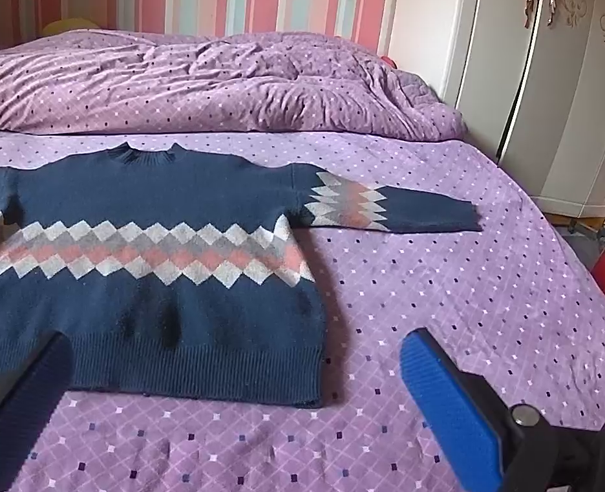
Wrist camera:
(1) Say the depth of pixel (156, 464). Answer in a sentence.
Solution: From the viewpoint of this photo, pixel (156, 464) is 32.9 centimeters away.
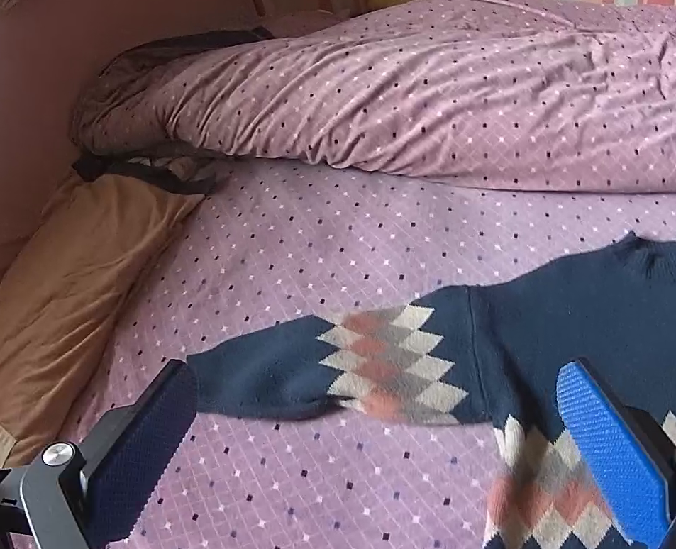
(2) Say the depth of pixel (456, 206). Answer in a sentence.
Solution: From the viewpoint of this photo, pixel (456, 206) is 69.1 centimeters away.
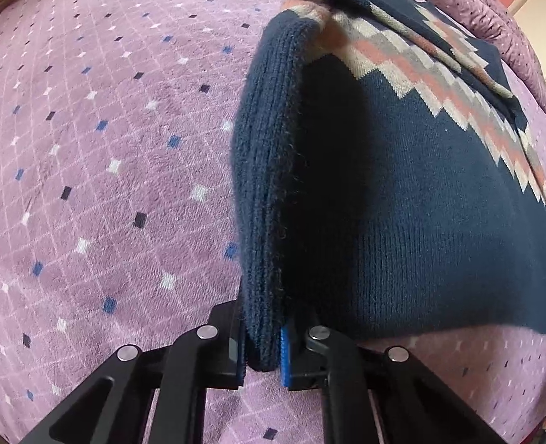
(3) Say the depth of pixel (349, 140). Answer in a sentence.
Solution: From the viewpoint of this photo, pixel (349, 140) is 15.5 centimeters away.
